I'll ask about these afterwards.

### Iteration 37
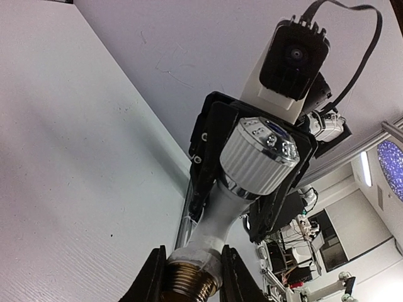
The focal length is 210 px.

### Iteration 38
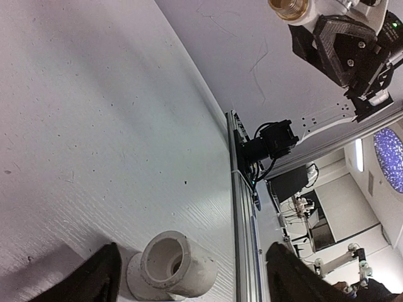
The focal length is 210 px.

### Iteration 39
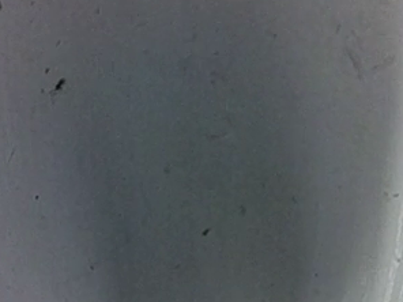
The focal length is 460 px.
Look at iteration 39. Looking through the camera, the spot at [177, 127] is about 0.08 m away.
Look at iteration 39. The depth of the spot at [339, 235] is 0.09 m.
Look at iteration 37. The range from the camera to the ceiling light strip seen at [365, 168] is 3.89 m.
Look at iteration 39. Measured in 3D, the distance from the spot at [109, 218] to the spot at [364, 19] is 0.06 m.
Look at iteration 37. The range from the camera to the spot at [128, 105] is 0.56 m.
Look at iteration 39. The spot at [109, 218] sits 0.09 m from the camera.
